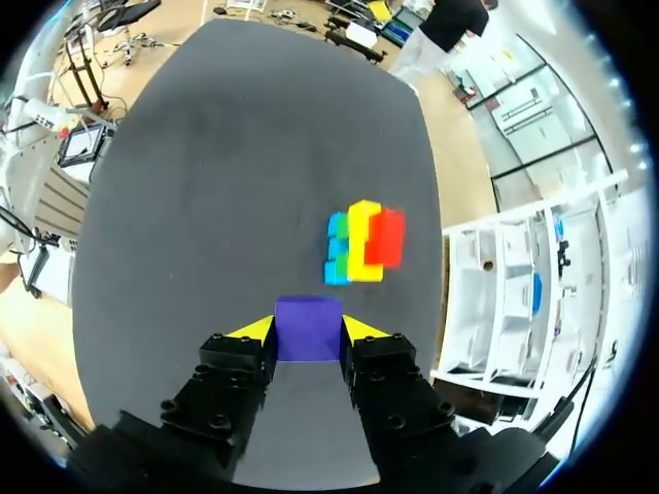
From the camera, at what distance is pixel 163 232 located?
0.753 feet

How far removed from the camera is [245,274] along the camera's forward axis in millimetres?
266

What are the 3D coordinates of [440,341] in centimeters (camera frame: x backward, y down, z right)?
(-135.6, 78.4, 95.8)

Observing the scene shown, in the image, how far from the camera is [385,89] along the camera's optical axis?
1.496ft

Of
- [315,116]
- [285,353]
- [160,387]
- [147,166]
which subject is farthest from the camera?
[315,116]

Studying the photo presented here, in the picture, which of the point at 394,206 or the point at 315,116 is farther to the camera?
the point at 394,206

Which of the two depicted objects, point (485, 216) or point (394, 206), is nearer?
point (394, 206)

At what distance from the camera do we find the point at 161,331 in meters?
0.21

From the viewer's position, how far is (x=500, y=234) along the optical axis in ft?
3.38

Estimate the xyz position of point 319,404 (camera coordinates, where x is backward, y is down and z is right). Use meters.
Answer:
(-0.269, 0.258, 0.005)

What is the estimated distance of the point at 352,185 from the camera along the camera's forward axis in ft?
1.16

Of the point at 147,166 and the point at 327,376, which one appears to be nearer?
the point at 147,166

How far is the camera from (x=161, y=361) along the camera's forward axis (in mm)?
197

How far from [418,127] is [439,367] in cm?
161.2

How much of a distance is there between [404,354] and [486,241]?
165.4 centimetres

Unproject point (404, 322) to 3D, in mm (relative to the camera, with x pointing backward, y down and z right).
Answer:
(-354, 151, 160)

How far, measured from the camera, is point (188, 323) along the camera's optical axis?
0.738 ft

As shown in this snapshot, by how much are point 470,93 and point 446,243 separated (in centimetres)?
309.5

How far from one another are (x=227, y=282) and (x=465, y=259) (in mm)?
1589

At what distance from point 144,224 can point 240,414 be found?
0.901 ft

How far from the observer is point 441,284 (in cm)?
40.8

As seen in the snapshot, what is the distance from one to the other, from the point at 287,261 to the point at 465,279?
156.7cm

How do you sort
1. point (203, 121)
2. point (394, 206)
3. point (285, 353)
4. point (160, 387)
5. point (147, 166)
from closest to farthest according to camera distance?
1. point (285, 353)
2. point (160, 387)
3. point (147, 166)
4. point (203, 121)
5. point (394, 206)
